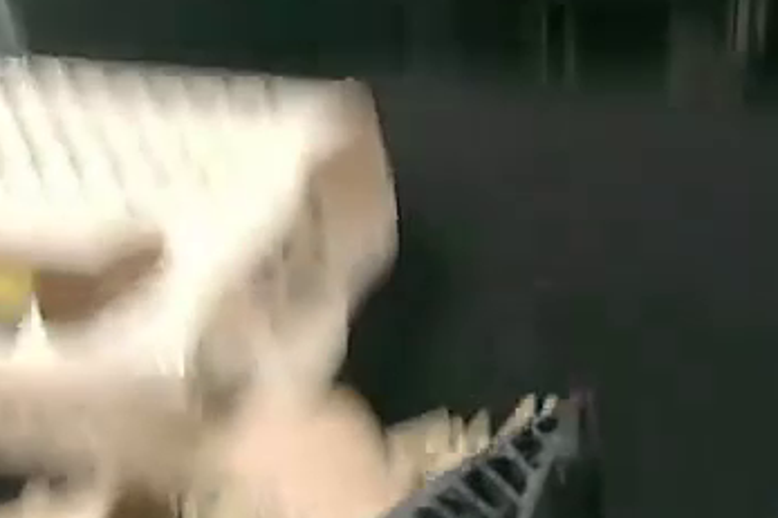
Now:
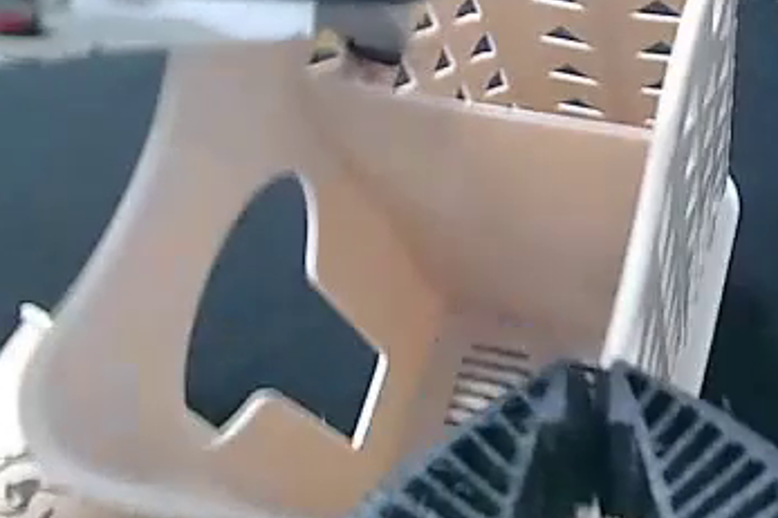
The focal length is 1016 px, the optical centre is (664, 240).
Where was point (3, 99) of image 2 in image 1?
out of view
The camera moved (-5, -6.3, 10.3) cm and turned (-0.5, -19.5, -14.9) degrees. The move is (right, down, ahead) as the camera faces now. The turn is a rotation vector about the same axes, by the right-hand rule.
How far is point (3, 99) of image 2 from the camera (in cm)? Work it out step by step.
Match in image 1: out of view, so can't triangulate
Depth ≈ 43.4 cm
